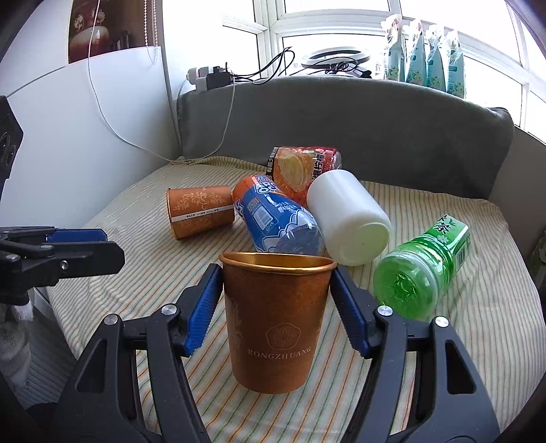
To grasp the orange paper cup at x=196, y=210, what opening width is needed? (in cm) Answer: 5.7 cm
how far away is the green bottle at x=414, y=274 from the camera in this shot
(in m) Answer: 0.125 m
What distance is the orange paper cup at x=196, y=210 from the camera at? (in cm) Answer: 25.1 cm
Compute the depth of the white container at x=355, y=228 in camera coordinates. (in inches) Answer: 7.1 in
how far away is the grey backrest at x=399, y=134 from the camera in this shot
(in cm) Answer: 32.4 cm
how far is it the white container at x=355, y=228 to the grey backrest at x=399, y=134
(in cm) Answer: 27.2 cm
